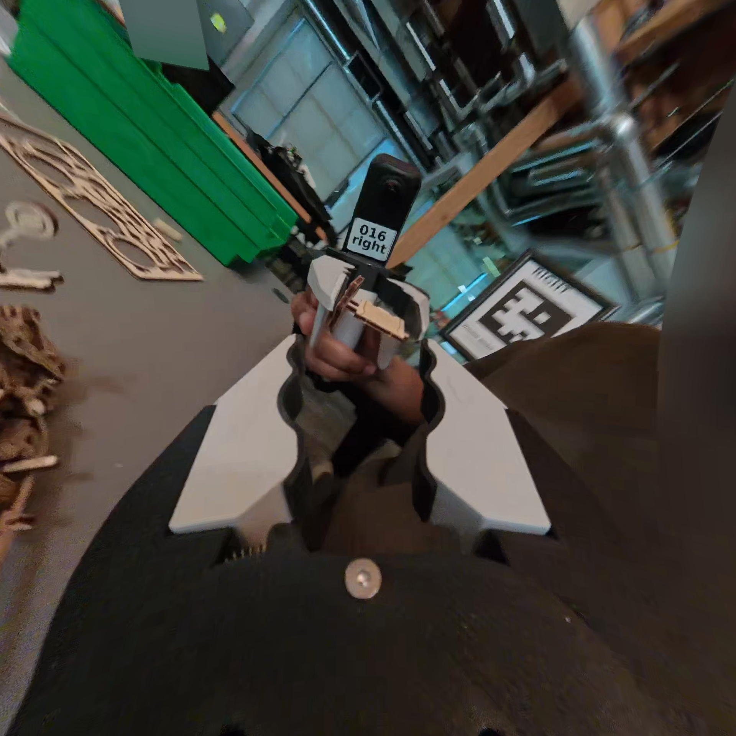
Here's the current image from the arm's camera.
- As seen in the photo, which lies farther from the camera: the surface at x=236, y=160 or the surface at x=401, y=7?
- The surface at x=401, y=7
- How far off is the surface at x=647, y=266 from whoever took this picture in cm? Roughly is fine.
- 245 cm
- Say the depth of the surface at x=126, y=86. (in cm) Roughly is fine.
- 32 cm
